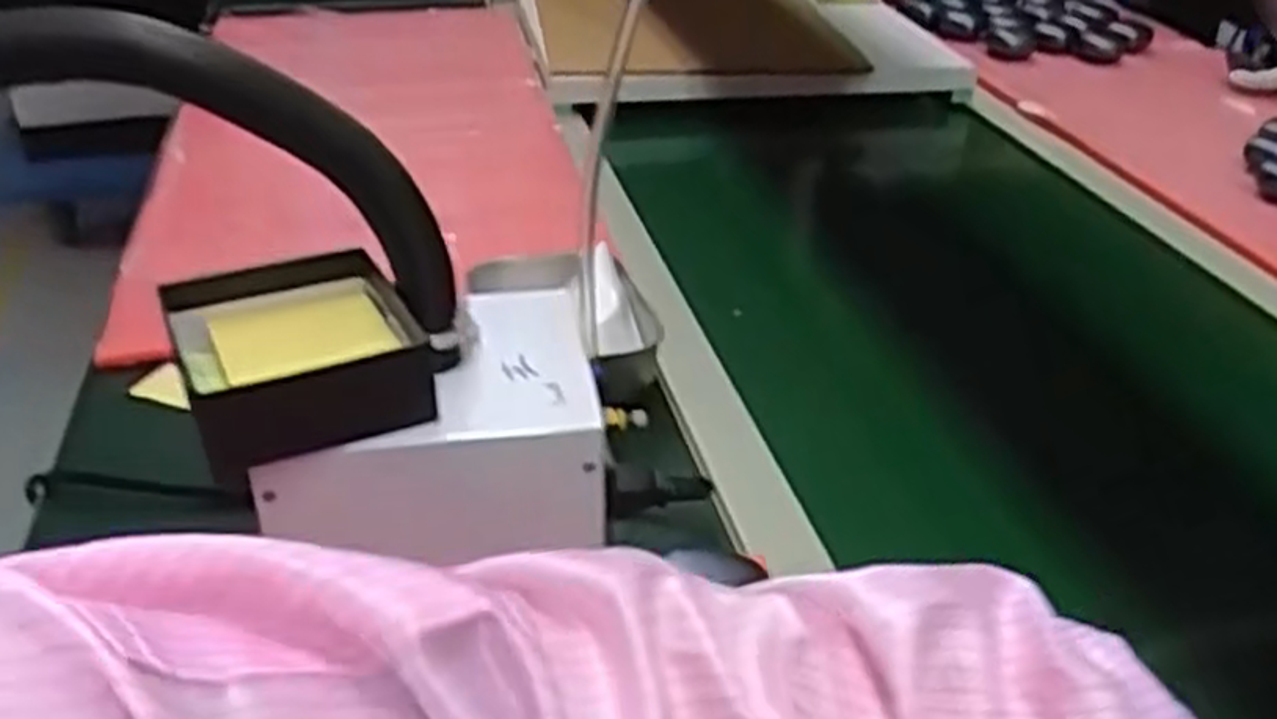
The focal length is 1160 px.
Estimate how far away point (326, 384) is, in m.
0.499
